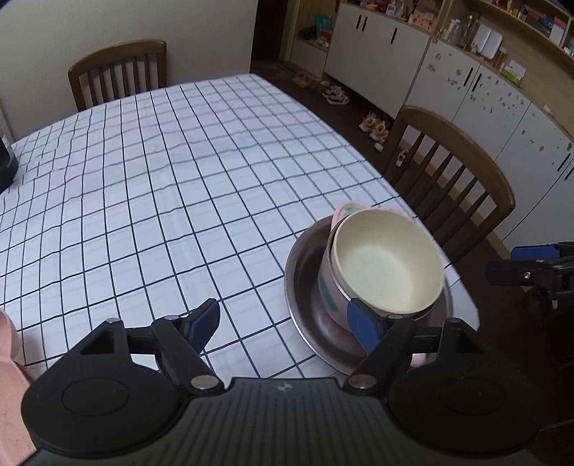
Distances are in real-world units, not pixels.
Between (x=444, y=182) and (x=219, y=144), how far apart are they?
1.805m

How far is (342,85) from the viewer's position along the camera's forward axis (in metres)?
2.309

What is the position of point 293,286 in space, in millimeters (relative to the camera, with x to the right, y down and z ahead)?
(9, 44, 245)

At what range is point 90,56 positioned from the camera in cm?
68.2

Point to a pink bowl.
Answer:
(328, 283)

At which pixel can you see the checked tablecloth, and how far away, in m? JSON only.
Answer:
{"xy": [161, 179], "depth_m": 0.361}

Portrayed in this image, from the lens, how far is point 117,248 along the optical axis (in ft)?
0.936

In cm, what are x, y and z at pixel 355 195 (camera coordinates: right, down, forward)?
(11.0, -6.7, 40.2)

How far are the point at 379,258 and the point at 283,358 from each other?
5.56 inches

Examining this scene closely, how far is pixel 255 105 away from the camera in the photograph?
0.529 meters

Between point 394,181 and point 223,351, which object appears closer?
point 223,351

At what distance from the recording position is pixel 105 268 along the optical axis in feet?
0.876

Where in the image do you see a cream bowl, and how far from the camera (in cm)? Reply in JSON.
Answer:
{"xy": [387, 265], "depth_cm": 26.3}

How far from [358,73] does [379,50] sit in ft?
1.089

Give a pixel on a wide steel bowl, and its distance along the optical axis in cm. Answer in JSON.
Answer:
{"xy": [305, 272], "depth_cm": 27.3}

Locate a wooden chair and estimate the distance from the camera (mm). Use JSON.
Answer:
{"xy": [456, 179], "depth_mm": 686}

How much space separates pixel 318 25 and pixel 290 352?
10.121 ft

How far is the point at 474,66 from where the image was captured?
1.110 metres

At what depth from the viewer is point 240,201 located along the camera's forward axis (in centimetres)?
35.8

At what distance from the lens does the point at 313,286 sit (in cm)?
27.5

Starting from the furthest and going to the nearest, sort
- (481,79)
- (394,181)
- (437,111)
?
1. (437,111)
2. (481,79)
3. (394,181)

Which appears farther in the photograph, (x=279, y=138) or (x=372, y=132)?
(x=372, y=132)
